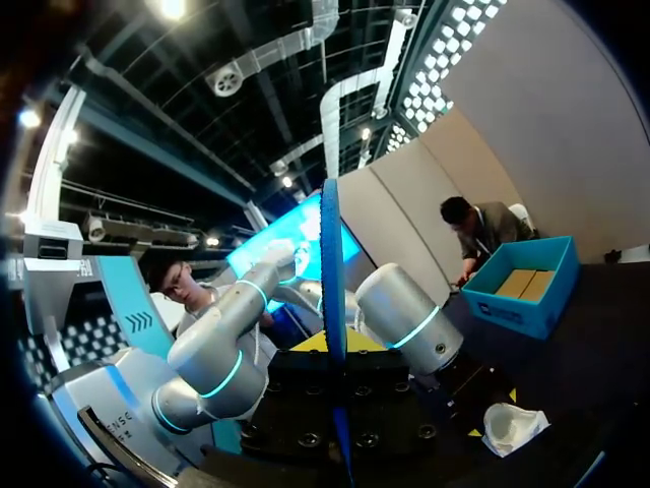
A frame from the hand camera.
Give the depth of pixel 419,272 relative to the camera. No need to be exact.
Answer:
7 ft.
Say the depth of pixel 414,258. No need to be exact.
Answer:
7 ft.
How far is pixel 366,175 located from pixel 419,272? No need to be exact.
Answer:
4 ft.
